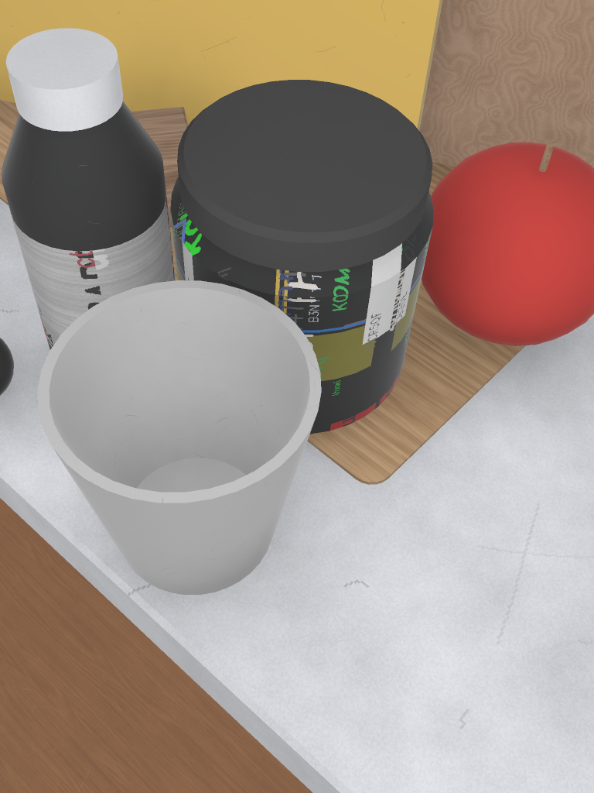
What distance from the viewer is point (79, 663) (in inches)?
45.83

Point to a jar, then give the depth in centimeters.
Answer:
(312, 224), 24.0 centimeters

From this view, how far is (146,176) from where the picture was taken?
26.0cm

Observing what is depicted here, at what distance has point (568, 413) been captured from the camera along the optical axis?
325 millimetres

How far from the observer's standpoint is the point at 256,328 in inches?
10.00

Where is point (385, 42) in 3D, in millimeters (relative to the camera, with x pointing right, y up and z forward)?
(35, 138, 341)

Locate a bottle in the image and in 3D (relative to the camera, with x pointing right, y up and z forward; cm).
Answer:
[81, 178], at (-6.1, 6.2, 24.8)

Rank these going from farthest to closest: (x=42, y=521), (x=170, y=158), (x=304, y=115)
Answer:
1. (x=170, y=158)
2. (x=42, y=521)
3. (x=304, y=115)

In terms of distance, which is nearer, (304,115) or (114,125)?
(114,125)

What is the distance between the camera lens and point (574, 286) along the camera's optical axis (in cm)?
29.6

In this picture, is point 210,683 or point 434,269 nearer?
point 210,683

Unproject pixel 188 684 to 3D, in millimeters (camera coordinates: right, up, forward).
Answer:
(-144, -381, 1152)

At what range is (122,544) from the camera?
25.0 centimetres

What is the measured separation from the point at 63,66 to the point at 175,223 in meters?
0.054

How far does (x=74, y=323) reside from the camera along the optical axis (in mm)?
241

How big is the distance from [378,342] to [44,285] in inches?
4.30

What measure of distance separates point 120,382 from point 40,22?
0.686 feet

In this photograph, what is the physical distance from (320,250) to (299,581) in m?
0.107

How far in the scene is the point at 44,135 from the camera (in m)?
0.243
